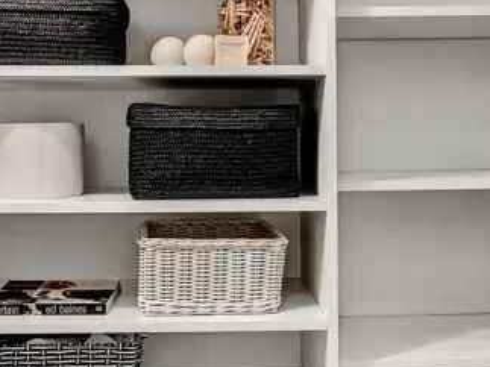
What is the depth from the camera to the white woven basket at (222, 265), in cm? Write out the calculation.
Opposite edges: (138, 264), (286, 264)
Physical size parallel to the image plane ≈ 25.9 cm
Apparent size = 286 - 138 = 148 px
Focal length ≈ 1000 px
Distance from the camera = focal length * physical size / apparent size = 1000 * 25.9 / 148 = 175.0 cm
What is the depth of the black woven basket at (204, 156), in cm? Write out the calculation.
Opposite edges: (127, 151), (302, 151)
Physical size parallel to the image plane ≈ 30.3 cm
Apparent size = 302 - 127 = 175 px
Distance from the camera = focal length * physical size / apparent size = 1000 * 30.3 / 175 = 173.1 cm
